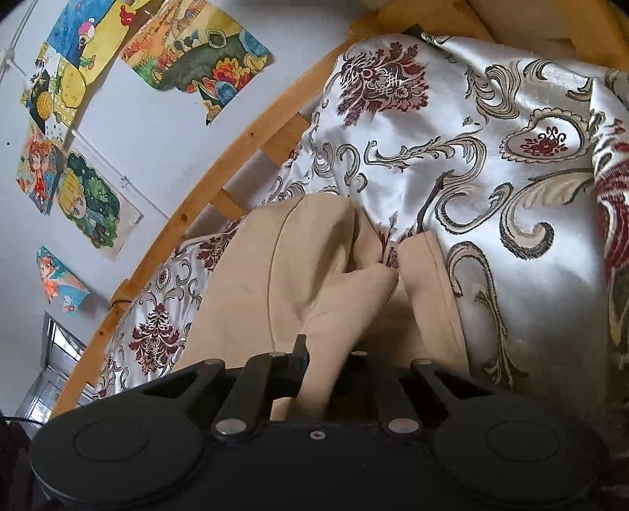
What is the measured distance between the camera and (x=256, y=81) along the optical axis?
0.569 meters

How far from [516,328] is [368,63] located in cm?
41.3

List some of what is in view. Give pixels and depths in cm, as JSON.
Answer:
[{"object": "pale wall", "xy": [149, 130], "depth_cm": 62.3}]

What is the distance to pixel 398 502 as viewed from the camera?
0.036 metres

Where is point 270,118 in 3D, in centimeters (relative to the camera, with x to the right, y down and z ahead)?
(-10.2, -32.5, 56.1)

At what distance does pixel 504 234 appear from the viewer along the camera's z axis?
10.4 cm

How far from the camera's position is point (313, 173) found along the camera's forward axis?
0.439m

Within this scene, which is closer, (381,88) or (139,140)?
(381,88)

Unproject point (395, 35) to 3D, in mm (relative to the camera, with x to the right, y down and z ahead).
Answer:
(117, -357, 329)

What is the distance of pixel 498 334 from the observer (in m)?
0.098

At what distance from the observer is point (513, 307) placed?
9.1cm

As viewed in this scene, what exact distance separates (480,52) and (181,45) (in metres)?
0.667

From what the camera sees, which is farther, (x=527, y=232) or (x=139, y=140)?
(x=139, y=140)

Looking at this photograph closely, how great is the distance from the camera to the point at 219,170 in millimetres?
630

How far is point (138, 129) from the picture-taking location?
24.26 inches

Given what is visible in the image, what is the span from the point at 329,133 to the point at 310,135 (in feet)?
0.266

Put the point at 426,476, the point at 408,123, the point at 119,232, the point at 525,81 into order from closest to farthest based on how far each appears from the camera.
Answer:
the point at 426,476
the point at 525,81
the point at 408,123
the point at 119,232

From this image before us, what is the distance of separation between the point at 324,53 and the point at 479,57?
471 millimetres
